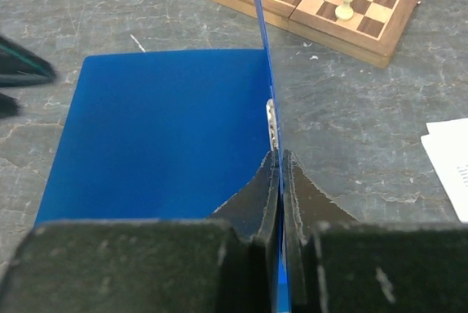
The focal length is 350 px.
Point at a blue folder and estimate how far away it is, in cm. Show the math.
Position in the image: (163, 149)
Edge pixels: (39, 210), (269, 53)
Size in the image = sqrt((269 - 39)**2 + (210 - 53)**2) = 278 px
Real size ~ 31.5 cm
Distance = focal length * real size / size in the image = 350 * 31.5 / 278 = 39.7 cm
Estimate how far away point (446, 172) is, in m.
0.392
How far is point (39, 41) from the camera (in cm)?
47.7
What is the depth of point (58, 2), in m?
0.515
